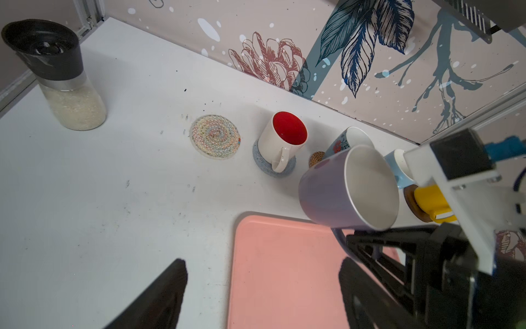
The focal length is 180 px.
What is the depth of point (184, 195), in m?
0.315
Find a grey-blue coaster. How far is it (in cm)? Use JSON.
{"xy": [265, 167], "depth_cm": 40.3}
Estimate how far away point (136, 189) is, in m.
0.292
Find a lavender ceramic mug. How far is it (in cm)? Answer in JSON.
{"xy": [333, 193], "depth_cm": 20.1}
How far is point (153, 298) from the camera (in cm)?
6.8
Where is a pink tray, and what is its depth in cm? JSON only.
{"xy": [289, 255], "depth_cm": 33.3}
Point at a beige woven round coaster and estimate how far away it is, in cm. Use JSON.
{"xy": [216, 138], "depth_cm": 38.7}
